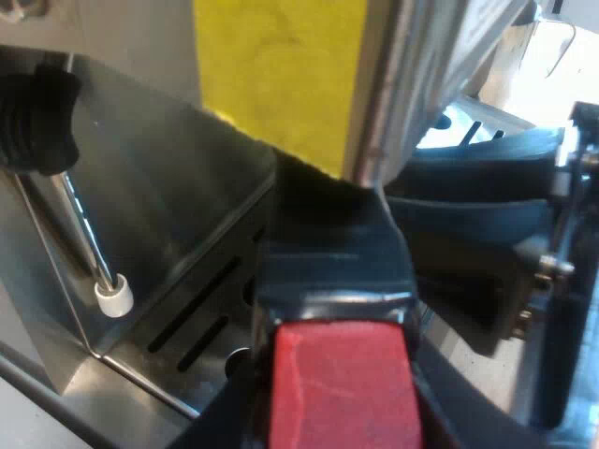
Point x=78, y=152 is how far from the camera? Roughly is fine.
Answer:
approx. 18 centimeters
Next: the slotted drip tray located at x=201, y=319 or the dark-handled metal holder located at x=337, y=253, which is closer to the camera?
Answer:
the dark-handled metal holder
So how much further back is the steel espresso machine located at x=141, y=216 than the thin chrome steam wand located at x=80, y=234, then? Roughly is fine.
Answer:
approx. 4 centimeters
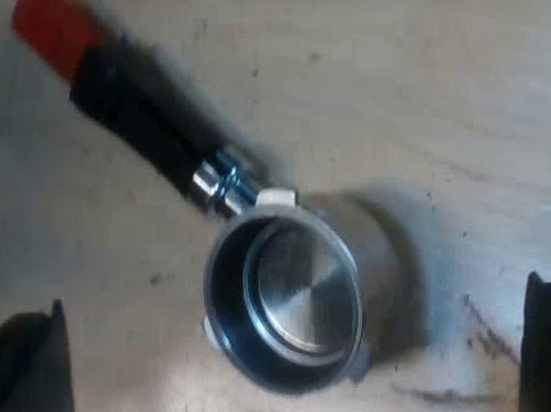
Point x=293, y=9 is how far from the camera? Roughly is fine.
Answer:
approx. 30 centimeters
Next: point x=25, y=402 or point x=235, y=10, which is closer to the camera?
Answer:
point x=25, y=402
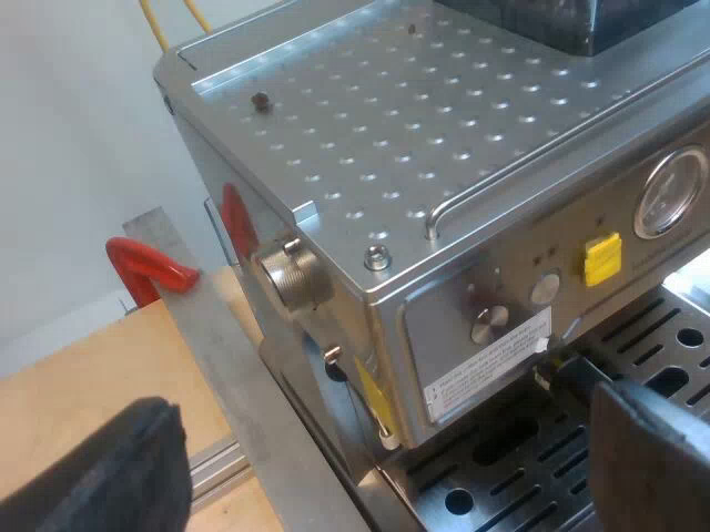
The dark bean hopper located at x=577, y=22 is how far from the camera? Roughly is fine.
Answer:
approx. 31 centimeters
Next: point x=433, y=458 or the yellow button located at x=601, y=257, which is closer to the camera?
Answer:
the yellow button located at x=601, y=257
